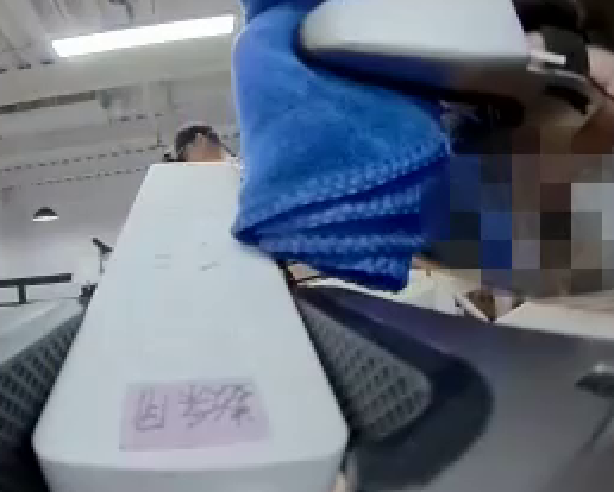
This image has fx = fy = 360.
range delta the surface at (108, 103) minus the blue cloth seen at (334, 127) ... 281.6 centimeters
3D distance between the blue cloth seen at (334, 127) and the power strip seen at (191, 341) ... 7.1 centimeters
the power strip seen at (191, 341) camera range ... 9.3 centimeters
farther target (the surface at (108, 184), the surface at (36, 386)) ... the surface at (108, 184)
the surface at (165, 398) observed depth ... 7.6 centimeters
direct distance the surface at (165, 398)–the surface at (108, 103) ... 366.3 centimeters
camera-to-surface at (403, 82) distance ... 11.2 centimeters
